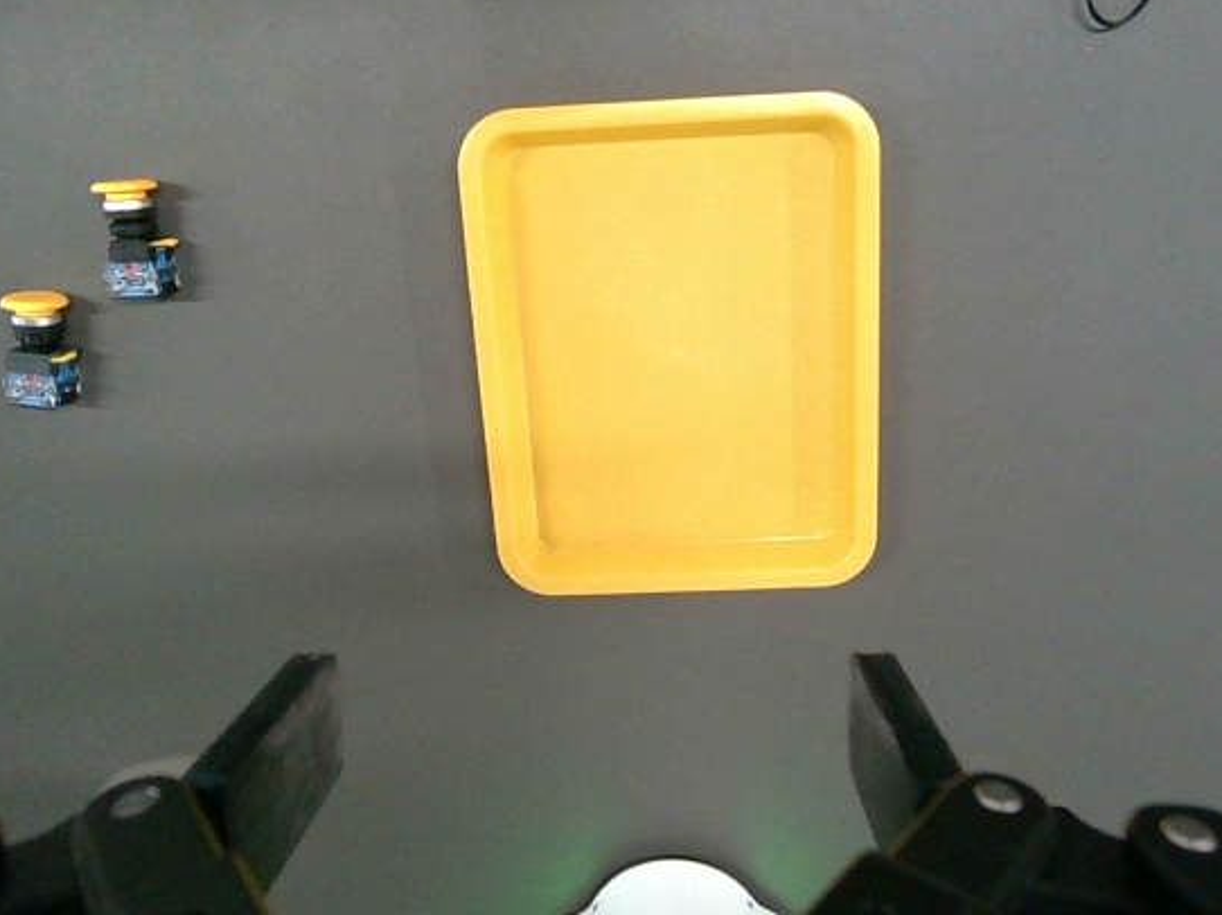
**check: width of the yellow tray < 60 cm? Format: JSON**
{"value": true}

